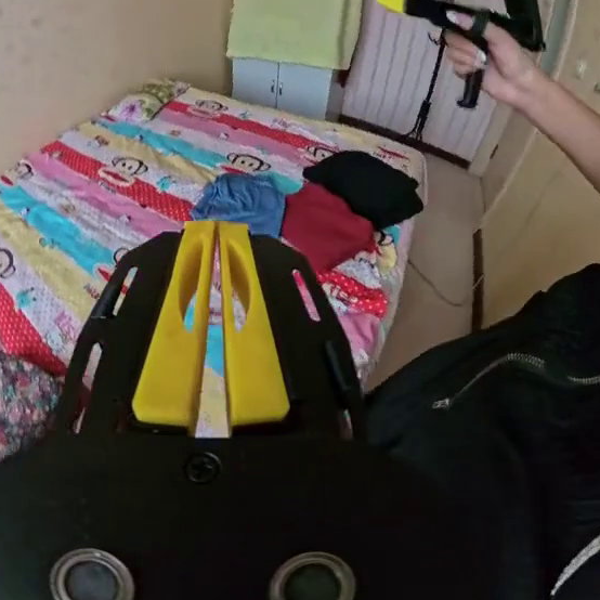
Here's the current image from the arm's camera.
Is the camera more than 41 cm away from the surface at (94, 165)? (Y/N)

Y

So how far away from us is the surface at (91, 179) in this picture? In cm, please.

Close to 80.8 cm.

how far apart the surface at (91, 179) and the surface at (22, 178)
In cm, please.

~30.8 cm

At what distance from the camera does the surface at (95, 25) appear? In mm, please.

Somewhere near 698 mm.

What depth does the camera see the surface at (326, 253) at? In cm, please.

77.7 cm from the camera.

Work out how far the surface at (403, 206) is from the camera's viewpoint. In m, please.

0.890 m, roughly.

